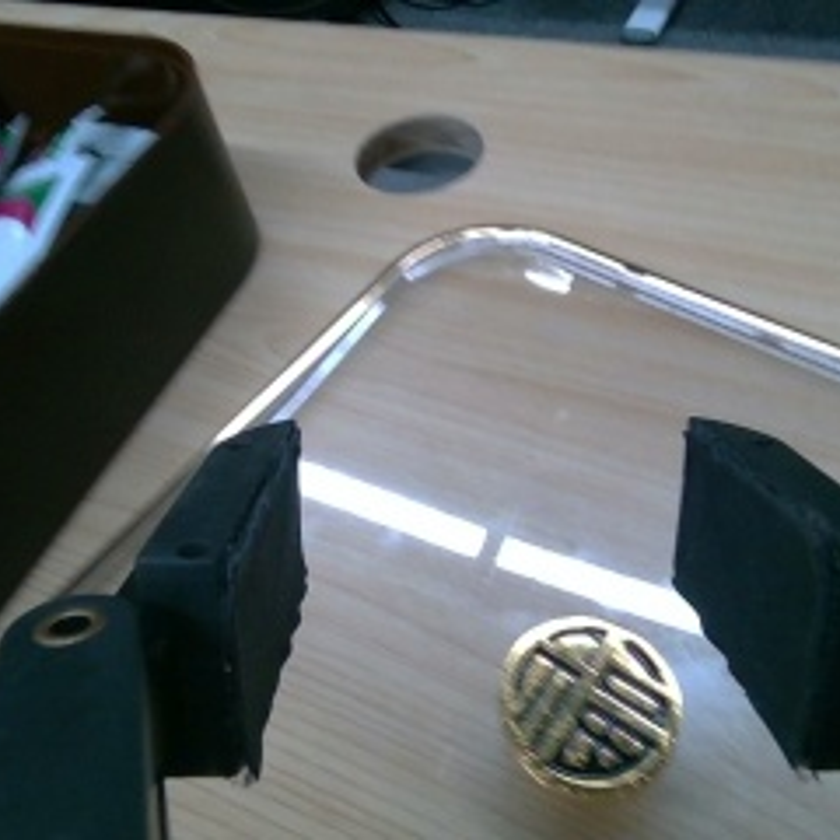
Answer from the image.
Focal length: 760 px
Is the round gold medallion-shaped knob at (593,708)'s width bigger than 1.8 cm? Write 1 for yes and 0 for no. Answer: 1
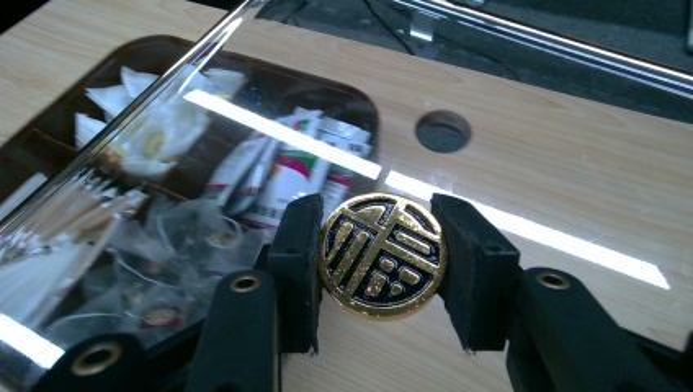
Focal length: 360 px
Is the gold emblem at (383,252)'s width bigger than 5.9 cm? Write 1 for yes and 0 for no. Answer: 0
